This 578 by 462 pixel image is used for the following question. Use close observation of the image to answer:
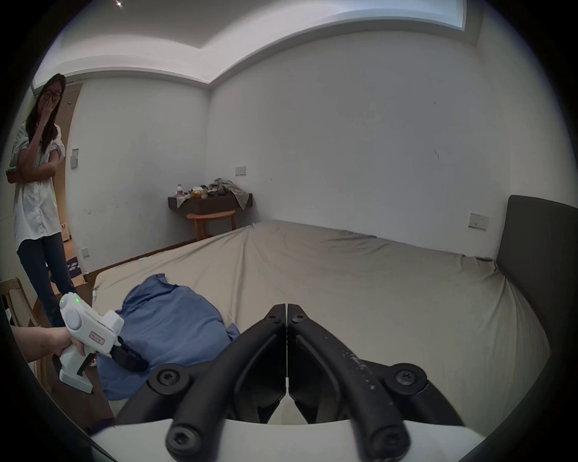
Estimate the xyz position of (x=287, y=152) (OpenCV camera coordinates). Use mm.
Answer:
(-11, -690, 1401)

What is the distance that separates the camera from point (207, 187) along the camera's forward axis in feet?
5.20

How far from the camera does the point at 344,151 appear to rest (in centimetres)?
114.0

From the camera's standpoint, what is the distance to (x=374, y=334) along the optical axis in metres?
0.37

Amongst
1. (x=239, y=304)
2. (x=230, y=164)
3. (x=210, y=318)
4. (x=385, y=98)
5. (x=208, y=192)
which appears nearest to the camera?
(x=210, y=318)

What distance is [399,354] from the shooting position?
0.29 metres

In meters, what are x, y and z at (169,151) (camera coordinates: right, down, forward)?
(-1.489, -0.994, 1.640)

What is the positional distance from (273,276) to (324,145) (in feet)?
3.52

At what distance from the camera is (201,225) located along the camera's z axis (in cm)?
136.4

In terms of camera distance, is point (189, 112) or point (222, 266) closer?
point (222, 266)

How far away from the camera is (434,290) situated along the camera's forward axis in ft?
1.65

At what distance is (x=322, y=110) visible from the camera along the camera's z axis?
113.6 centimetres

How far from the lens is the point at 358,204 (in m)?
1.19

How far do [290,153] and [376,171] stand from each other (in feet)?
2.39

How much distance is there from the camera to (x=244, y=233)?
3.970 feet

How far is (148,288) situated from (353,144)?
144.4 centimetres

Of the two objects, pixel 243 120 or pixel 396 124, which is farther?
pixel 243 120

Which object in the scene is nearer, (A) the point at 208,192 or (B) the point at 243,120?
(A) the point at 208,192

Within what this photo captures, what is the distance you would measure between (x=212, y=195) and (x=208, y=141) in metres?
1.15

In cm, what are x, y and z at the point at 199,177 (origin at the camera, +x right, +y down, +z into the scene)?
(-123.2, -74.9, 206.7)

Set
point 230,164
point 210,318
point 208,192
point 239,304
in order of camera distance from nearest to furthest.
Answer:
point 210,318
point 239,304
point 208,192
point 230,164

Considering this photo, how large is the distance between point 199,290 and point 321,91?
62.42 inches

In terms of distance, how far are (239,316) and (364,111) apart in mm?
1422
